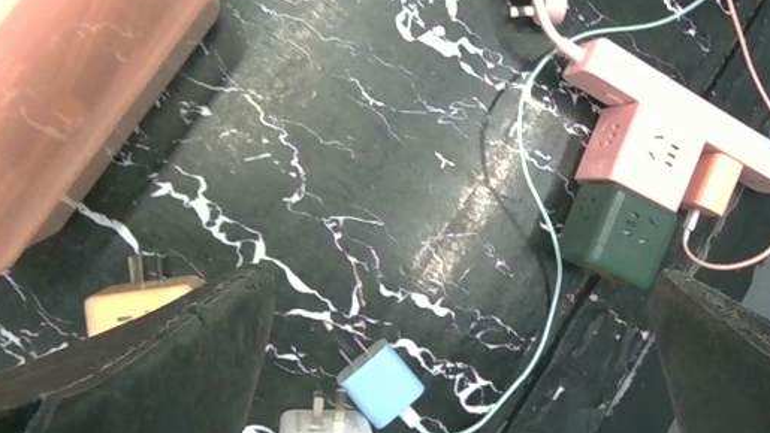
the green cube lateral side vs the fingertips - Right.
approach-axis distance from the fingertips to the green cube - 18 cm.
